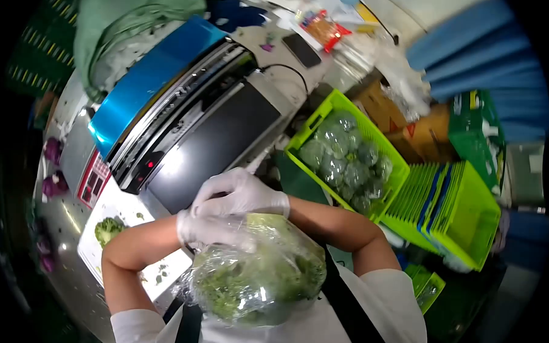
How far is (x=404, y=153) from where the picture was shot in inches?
42.48

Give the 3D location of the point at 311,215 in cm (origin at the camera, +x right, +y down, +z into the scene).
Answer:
(5.6, 6.5, 26.9)

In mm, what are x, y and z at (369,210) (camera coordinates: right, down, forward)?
(479, 194, 844)

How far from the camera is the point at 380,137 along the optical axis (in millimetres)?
869

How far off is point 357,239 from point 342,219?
47mm

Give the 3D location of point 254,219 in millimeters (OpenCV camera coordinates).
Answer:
(-23, 55, 206)

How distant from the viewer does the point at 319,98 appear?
1.248 meters

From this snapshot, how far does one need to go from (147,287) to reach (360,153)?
114.9 centimetres

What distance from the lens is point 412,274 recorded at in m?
0.955

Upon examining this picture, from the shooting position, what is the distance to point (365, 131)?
869mm

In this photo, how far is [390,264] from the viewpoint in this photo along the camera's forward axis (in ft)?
0.785

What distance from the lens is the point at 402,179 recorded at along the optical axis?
83.3 centimetres

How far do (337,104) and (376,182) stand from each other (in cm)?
43.5

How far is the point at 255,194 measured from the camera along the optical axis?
23.8 centimetres

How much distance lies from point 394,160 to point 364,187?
244mm

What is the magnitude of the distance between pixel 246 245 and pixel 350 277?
150mm

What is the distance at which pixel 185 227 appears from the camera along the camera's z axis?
0.747 feet
